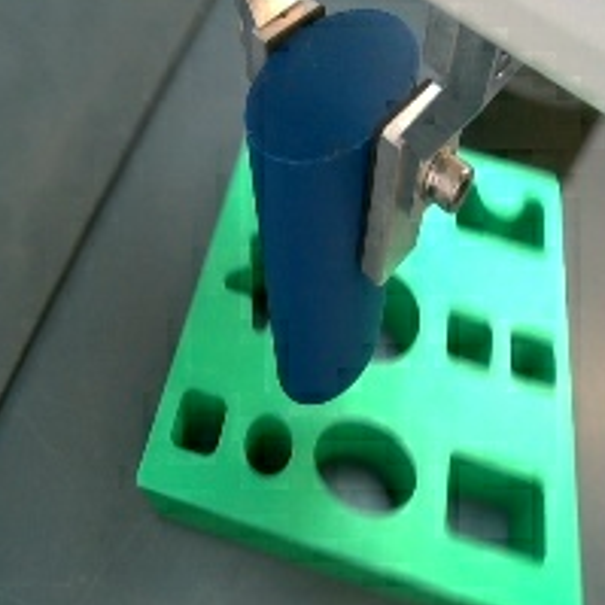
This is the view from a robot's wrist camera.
the spot at [551, 360] camera distance: 29.1 centimetres
lens-to-spot at [320, 284] distance: 14.0 centimetres
range the spot at [71, 275] to the spot at [320, 284]: 28.1 centimetres
the spot at [439, 506] depth estimate: 25.1 centimetres
the spot at [512, 269] vs the spot at [275, 205] depth delta: 18.9 centimetres
